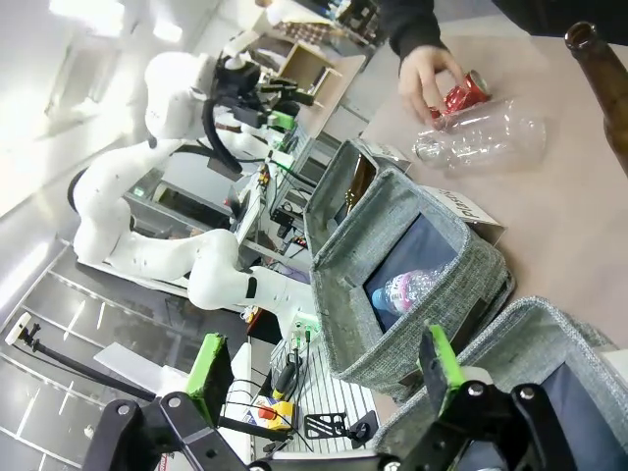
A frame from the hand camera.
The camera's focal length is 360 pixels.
which one closer to camera, the basket near (x=549, y=343) or pixel (x=171, y=341)?
basket near (x=549, y=343)

which one closer to camera, pixel (x=355, y=68) or pixel (x=126, y=57)?
pixel (x=355, y=68)

which one closer to camera, pixel (x=203, y=267) or pixel (x=275, y=192)?
pixel (x=203, y=267)

which one closer to camera, pixel (x=35, y=102) or pixel (x=604, y=282)?
pixel (x=604, y=282)

Between pixel (x=126, y=57) and the basket near (x=549, y=343), what's the distance? I need it in feet. Digits only.
13.5

